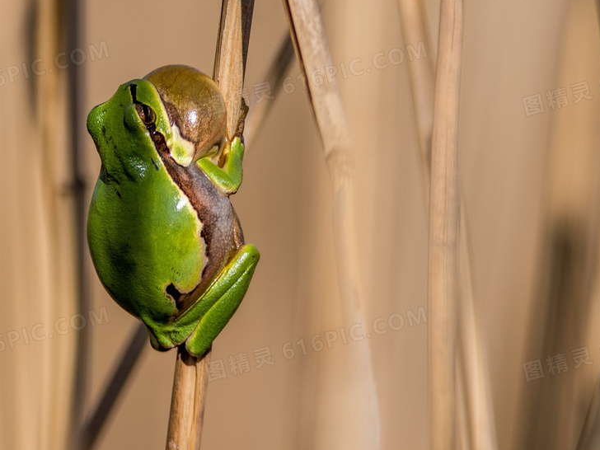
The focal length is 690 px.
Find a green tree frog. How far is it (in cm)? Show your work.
Position in the image: (171, 207)
Endpoints: (154, 71), (187, 350)
Apparent size = √((187 − 154)² + (350 − 71)²) = 281 px
Physical size ≈ 4.2 cm
Depth = focal length × physical size ÷ apparent size = 690 × 4.2 ÷ 281 = 10.3 cm
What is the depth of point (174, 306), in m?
0.103
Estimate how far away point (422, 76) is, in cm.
12.6
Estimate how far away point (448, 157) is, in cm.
10.9
